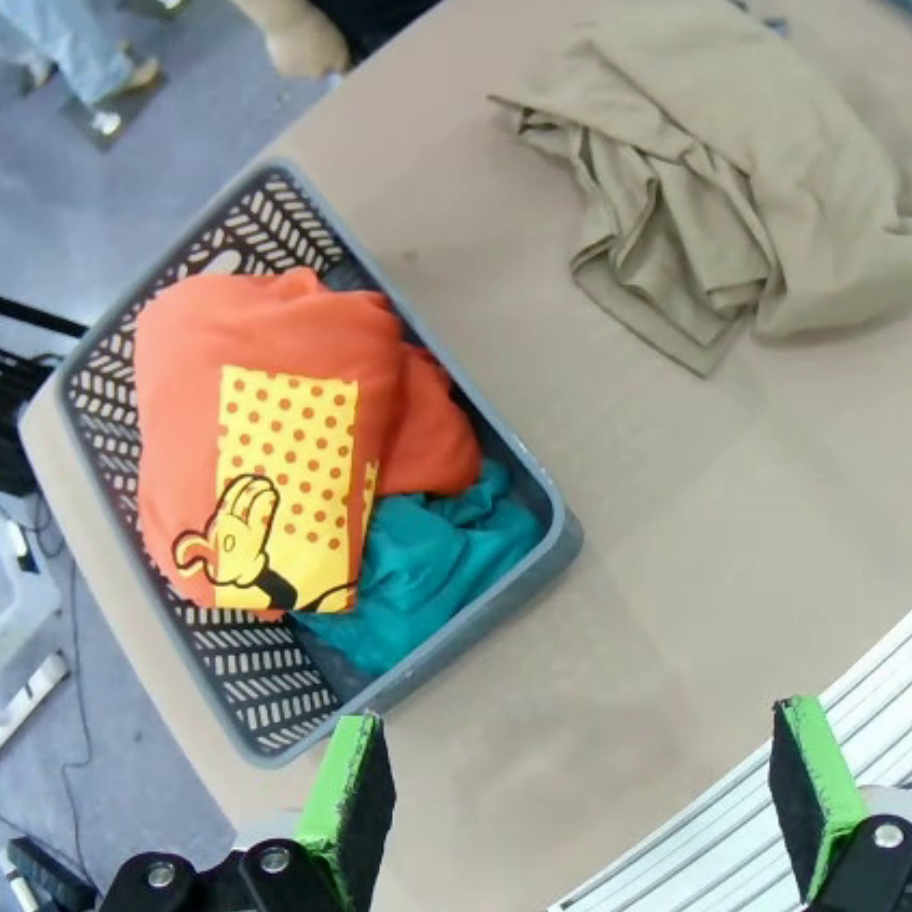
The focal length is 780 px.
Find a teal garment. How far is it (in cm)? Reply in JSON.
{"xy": [434, 550], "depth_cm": 44.4}
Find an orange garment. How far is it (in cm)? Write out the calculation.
Pixel: (289, 408)
Edge pixels: (302, 268), (313, 608)
Apparent span = √((313 − 302)² + (608 − 268)²) = 340 px
True span ≈ 18.6 cm
Depth = focal length × true span ÷ apparent span = 780 × 18.6 ÷ 340 = 42.7 cm
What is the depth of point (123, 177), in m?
1.751
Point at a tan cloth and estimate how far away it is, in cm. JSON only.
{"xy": [740, 192], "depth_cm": 44.7}
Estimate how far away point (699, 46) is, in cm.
46.2
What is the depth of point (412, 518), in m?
0.446
